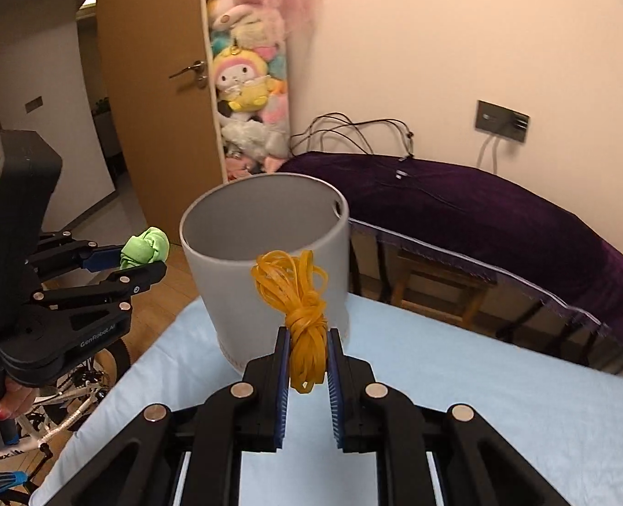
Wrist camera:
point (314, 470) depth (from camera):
33.3 centimeters.
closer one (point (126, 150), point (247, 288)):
Point (247, 288).
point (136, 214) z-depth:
214.8 centimeters.
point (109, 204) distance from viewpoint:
227.7 centimeters.
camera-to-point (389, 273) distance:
115.6 centimeters.
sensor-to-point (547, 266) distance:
51.6 centimeters.
